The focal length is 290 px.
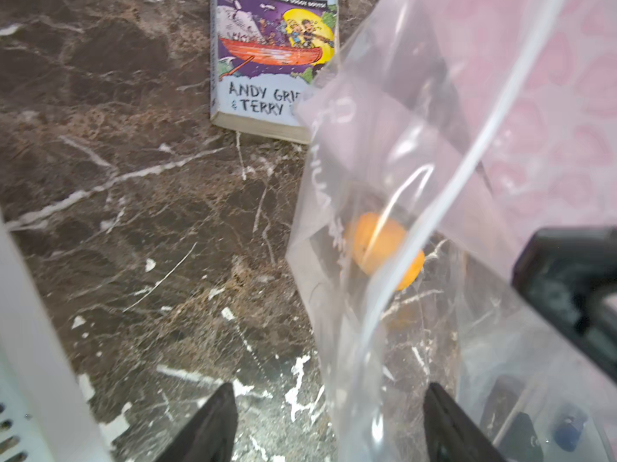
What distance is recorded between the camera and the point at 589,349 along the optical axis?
2.41 inches

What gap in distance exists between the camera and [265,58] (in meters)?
0.284

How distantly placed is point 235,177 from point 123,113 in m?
0.094

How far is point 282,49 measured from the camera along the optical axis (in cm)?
29.4

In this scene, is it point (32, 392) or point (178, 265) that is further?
point (178, 265)

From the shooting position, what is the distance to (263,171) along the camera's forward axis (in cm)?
28.8

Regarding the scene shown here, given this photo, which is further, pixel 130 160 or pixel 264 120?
pixel 264 120

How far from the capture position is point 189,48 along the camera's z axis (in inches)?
10.88

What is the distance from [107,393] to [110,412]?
12 mm

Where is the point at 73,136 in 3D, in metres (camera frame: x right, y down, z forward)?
(-0.168, -0.064, 0.223)

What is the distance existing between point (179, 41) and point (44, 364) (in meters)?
0.262

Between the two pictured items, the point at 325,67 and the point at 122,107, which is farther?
the point at 325,67

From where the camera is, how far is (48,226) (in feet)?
0.679

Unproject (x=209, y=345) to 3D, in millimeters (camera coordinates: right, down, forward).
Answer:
(-77, 85, 236)

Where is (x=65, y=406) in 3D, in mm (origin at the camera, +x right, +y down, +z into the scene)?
(-89, 61, 114)

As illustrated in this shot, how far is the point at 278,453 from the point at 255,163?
24.0cm

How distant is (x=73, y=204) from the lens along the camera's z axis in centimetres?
21.5

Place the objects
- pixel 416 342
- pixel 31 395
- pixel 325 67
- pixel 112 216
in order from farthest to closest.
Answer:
pixel 416 342 → pixel 325 67 → pixel 112 216 → pixel 31 395

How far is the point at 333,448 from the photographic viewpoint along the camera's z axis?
26.7cm

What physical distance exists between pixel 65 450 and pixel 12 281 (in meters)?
0.061

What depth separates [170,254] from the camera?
0.237 m

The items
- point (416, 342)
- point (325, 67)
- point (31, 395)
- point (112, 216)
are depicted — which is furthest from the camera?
point (416, 342)

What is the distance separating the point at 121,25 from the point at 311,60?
165 millimetres
